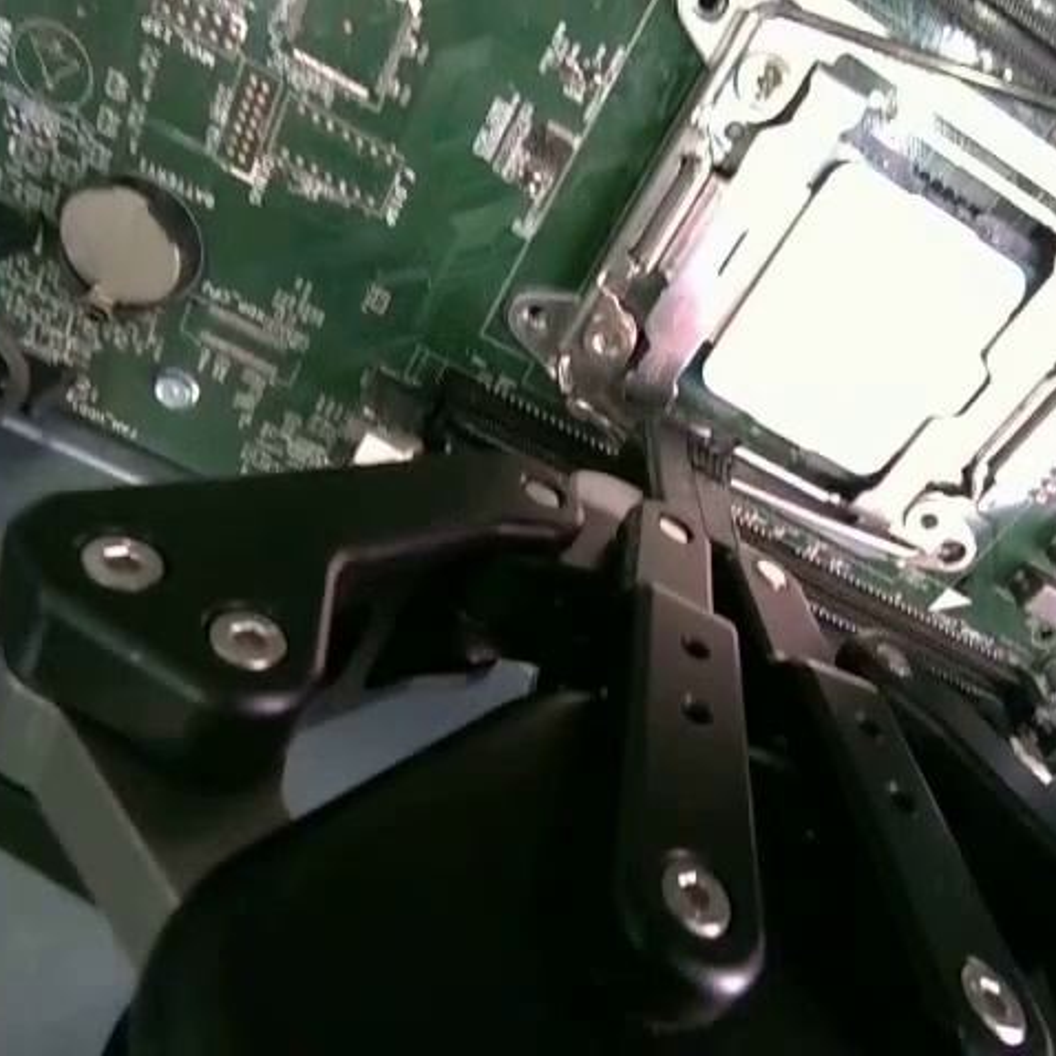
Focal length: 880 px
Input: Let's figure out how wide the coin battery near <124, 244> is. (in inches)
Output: 0.9 in.
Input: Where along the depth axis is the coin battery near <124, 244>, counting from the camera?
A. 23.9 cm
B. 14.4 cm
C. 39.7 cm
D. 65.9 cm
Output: B
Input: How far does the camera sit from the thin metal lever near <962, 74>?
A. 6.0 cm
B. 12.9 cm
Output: B
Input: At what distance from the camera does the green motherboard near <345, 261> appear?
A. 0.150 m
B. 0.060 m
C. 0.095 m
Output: A
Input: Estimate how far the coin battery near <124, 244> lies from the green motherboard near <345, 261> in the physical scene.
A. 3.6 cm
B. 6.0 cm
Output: A
